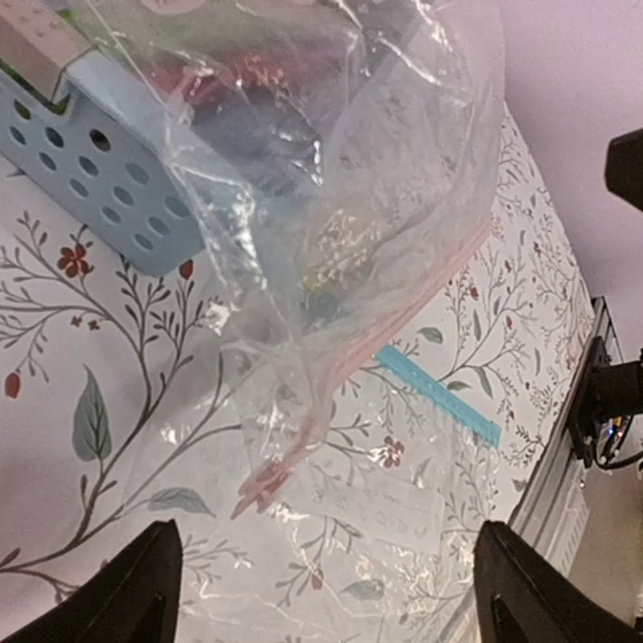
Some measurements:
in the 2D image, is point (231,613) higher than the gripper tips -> no
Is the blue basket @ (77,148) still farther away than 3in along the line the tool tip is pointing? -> no
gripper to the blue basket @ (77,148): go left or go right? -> left
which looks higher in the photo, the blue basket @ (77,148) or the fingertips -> the blue basket @ (77,148)
